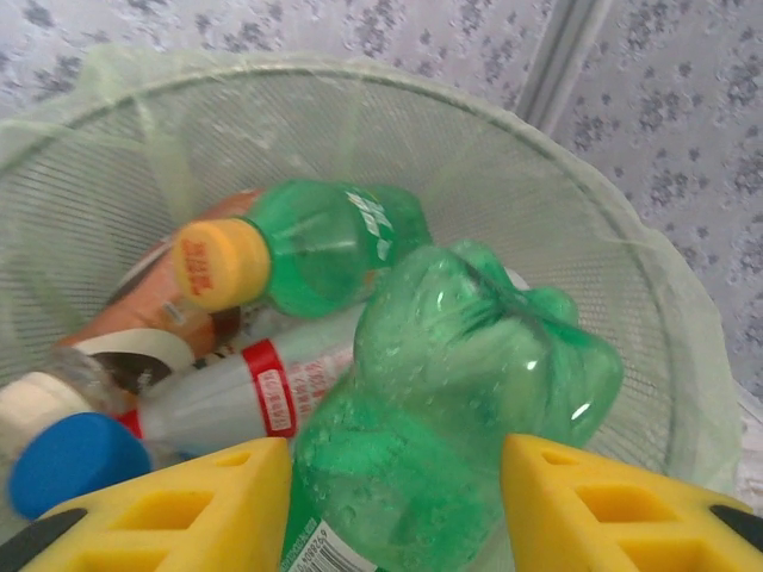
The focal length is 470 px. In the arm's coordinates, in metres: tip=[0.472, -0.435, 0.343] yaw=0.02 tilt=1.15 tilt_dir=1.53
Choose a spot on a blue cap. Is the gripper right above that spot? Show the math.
Blue cap: pixel (72, 459)
Spot straight below the gripper: (382, 492)
Error right in the picture ≈ -0.081 m
Error up in the picture ≈ 0.010 m
Picture right, in the arm's axes = (cos(yaw), sin(yaw)) = (cos(0.02), sin(0.02)) = (1.000, 0.020)
Picture up, in the arm's axes = (-sin(yaw), cos(yaw)) = (-0.020, 1.000)
Move = error right × picture right + error up × picture up = -0.081 × (1.000, 0.020) + 0.010 × (-0.020, 1.000) = (-0.081, 0.008) m
New position = tip + move = (0.472, -0.435) + (-0.081, 0.008) = (0.391, -0.427) m
Length of the move = √((-0.081)² + 0.008²) = 0.081 m
Lined up (within 0.02 m)? 0.081 ≥ 0.02, so no
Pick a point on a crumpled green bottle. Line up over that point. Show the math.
Crumpled green bottle: pixel (477, 370)
Spot straight below the gripper: (382, 492)
Error right in the picture ≈ 0.017 m
Error up in the picture ≈ 0.020 m
Picture right, in the arm's axes = (cos(yaw), sin(yaw)) = (cos(0.02), sin(0.02)) = (1.000, 0.020)
Picture up, in the arm's axes = (-sin(yaw), cos(yaw)) = (-0.020, 1.000)
Move = error right × picture right + error up × picture up = 0.017 × (1.000, 0.020) + 0.020 × (-0.020, 1.000) = (0.017, 0.020) m
New position = tip + move = (0.472, -0.435) + (0.017, 0.020) = (0.489, -0.415) m
Length of the move = √(0.017² + 0.020²) = 0.026 m
Lined up before the move (within 0.02 m)? 0.026 ≥ 0.02, so no
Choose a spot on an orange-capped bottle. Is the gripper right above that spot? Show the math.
Orange-capped bottle: pixel (315, 244)
Spot straight below the gripper: (382, 492)
Error right in the picture ≈ -0.026 m
Error up in the picture ≈ 0.098 m
Picture right, in the arm's axes = (cos(yaw), sin(yaw)) = (cos(0.02), sin(0.02)) = (1.000, 0.020)
Picture up, in the arm's axes = (-sin(yaw), cos(yaw)) = (-0.020, 1.000)
Move = error right × picture right + error up × picture up = -0.026 × (1.000, 0.020) + 0.098 × (-0.020, 1.000) = (-0.028, 0.097) m
New position = tip + move = (0.472, -0.435) + (-0.028, 0.097) = (0.444, -0.338) m
Length of the move = √((-0.028)² + 0.097²) = 0.101 m
Lined up (within 0.02 m)? 0.101 ≥ 0.02, so no
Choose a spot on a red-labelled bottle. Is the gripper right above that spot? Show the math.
Red-labelled bottle: pixel (237, 399)
Spot straight below the gripper: (382, 492)
Error right in the picture ≈ -0.054 m
Error up in the picture ≈ 0.056 m
Picture right, in the arm's axes = (cos(yaw), sin(yaw)) = (cos(0.02), sin(0.02)) = (1.000, 0.020)
Picture up, in the arm's axes = (-sin(yaw), cos(yaw)) = (-0.020, 1.000)
Move = error right × picture right + error up × picture up = -0.054 × (1.000, 0.020) + 0.056 × (-0.020, 1.000) = (-0.055, 0.055) m
New position = tip + move = (0.472, -0.435) + (-0.055, 0.055) = (0.417, -0.380) m
Length of the move = √((-0.055)² + 0.055²) = 0.078 m
Lined up (within 0.02 m)? 0.078 ≥ 0.02, so no
